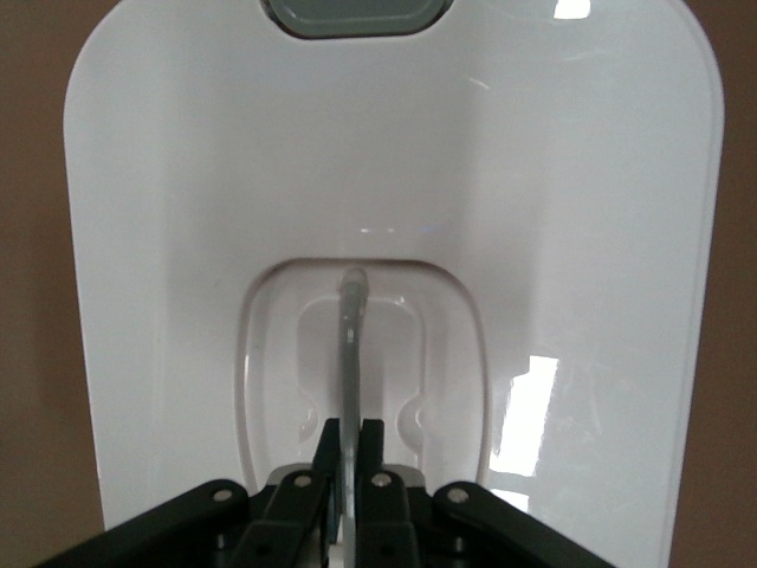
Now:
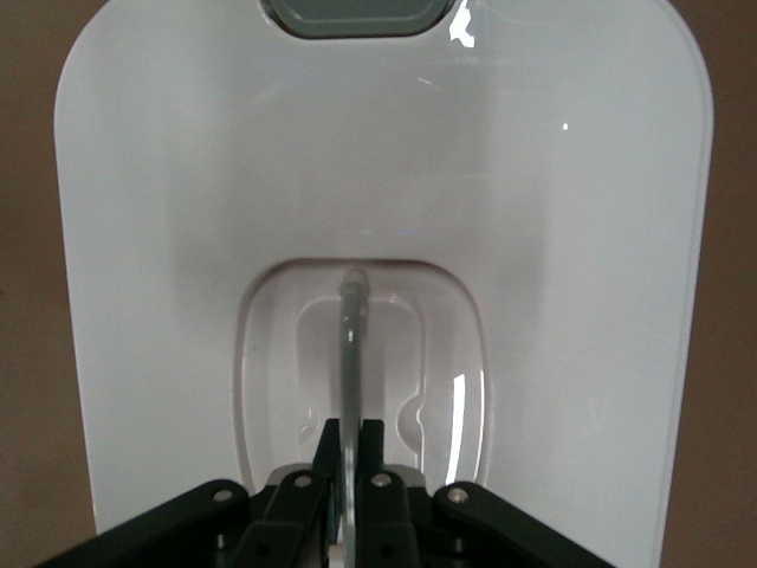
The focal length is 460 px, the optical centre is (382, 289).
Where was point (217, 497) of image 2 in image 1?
on the gripper
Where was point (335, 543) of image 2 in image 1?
moved
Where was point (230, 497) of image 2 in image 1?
on the gripper
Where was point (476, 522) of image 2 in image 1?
on the gripper
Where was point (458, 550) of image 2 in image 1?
on the gripper
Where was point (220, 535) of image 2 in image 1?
on the gripper
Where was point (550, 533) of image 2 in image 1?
on the gripper
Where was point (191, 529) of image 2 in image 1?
on the gripper
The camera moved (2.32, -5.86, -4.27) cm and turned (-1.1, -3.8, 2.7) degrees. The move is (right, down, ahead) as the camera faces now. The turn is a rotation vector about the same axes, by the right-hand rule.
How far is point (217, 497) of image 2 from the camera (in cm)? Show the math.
Same point in image 1: it moves with the camera, so can't triangulate
Depth by eye ≈ 10.9 cm
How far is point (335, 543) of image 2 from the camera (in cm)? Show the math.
Same point in image 1: it moved, so can't triangulate
Depth by eye ≈ 13.2 cm
